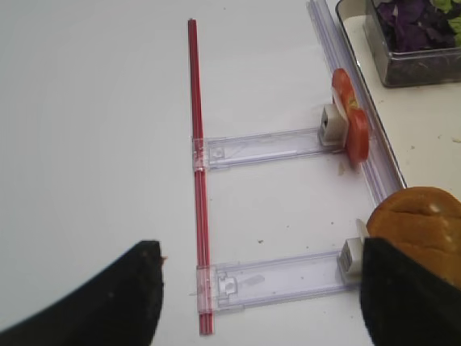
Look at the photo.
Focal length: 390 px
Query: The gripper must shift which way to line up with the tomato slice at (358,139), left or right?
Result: right
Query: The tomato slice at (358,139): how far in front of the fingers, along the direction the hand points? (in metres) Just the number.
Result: 0.232
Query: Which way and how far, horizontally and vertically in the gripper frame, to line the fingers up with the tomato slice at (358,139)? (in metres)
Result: right 0.088, down 0.028
